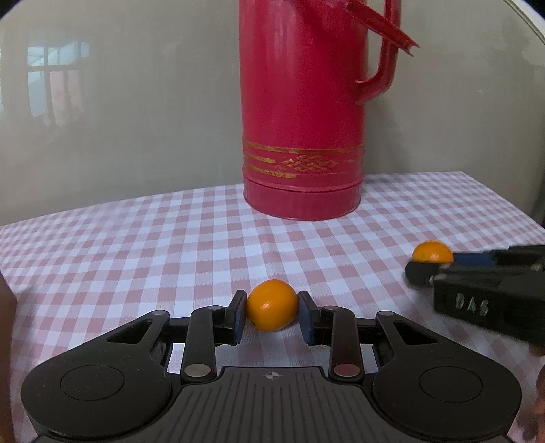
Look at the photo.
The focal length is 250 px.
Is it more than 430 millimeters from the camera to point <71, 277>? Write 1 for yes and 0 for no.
0
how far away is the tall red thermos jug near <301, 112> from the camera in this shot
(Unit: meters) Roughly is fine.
0.22 meters
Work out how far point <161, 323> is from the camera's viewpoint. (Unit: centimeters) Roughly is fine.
9 centimeters
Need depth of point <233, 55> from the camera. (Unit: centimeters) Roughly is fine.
29 centimeters
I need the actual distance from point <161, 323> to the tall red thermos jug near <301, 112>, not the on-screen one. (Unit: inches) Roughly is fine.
8 inches
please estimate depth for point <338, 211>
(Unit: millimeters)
275 millimeters
